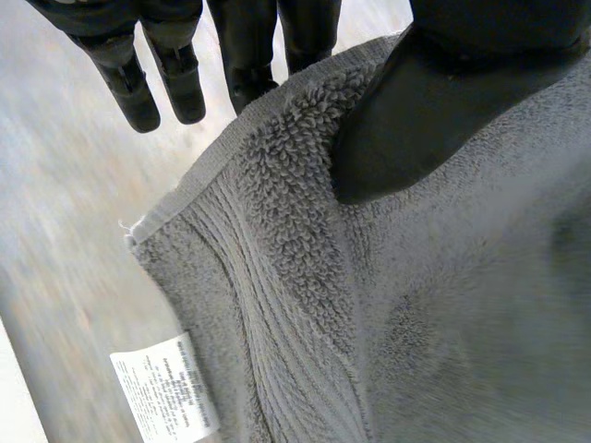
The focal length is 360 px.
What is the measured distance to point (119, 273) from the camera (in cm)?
61.6

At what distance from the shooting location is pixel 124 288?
61.1cm

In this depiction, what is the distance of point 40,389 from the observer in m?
0.577

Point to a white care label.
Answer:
(167, 392)
